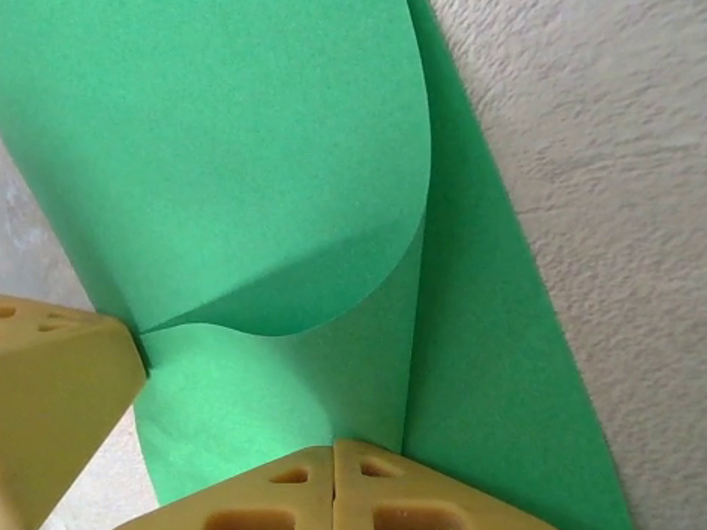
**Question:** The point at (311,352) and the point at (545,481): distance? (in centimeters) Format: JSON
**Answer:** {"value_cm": 3.6}

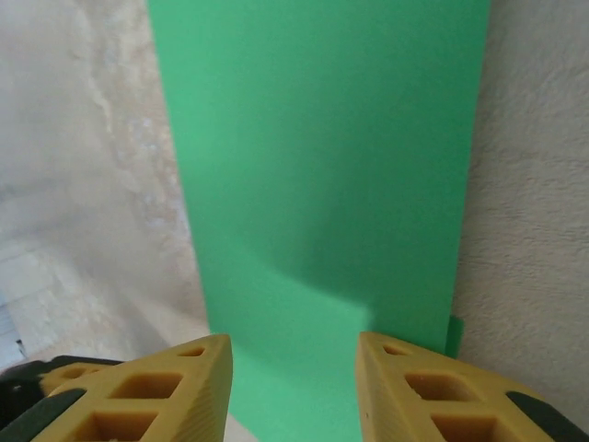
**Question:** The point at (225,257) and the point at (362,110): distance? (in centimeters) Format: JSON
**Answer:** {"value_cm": 7.6}

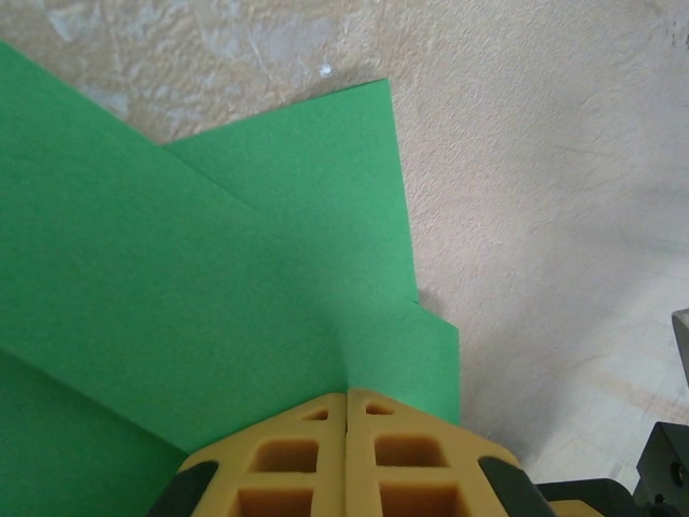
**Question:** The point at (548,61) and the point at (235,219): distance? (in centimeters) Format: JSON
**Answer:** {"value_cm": 9.8}

